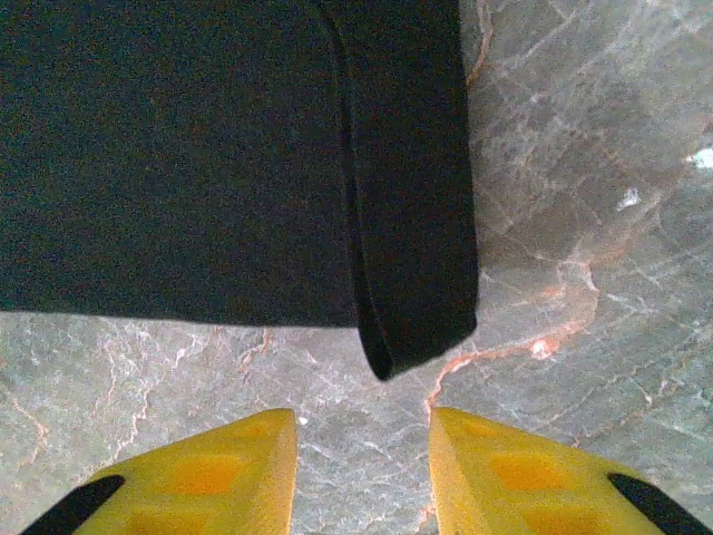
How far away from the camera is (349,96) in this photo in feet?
0.32

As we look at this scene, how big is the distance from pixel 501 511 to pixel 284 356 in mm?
109

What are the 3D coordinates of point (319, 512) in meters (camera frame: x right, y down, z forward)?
(-0.020, 0.117, 0.204)

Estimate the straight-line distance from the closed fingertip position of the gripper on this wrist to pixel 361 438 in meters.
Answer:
0.08

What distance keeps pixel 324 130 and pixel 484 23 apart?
0.138 ft

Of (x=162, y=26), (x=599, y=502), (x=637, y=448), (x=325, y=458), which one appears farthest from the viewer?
(x=325, y=458)

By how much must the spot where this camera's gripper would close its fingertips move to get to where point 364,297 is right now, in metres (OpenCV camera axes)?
(0.001, -0.027, 0.021)

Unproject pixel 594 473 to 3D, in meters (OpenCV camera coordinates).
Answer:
(0.035, 0.031, 0.064)

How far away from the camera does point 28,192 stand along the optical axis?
5.95 inches

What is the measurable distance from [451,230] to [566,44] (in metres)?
0.04

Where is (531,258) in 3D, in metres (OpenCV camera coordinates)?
(0.043, -0.001, 0.109)

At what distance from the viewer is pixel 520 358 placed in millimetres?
125

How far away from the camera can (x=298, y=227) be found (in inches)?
4.87

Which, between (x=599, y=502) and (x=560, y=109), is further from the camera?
(x=560, y=109)

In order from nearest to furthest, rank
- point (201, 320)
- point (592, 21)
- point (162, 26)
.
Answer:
1. point (592, 21)
2. point (162, 26)
3. point (201, 320)

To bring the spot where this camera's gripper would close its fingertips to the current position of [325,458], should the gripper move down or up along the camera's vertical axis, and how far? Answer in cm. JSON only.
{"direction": "down", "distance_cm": 4.6}

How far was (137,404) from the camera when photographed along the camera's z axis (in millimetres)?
205

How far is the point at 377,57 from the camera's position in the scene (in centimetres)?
9.2

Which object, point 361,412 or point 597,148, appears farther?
point 361,412

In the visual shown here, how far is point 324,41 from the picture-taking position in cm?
9.6

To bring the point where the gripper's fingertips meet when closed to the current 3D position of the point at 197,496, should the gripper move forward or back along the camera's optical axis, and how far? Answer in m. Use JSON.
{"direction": "back", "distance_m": 0.034}

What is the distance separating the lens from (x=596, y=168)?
3.71 inches

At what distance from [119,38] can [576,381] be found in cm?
15.6

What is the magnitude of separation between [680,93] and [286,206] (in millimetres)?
92

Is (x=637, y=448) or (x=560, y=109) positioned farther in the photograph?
(x=637, y=448)

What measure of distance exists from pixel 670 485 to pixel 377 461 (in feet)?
0.32

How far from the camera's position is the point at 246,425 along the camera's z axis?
8.2cm
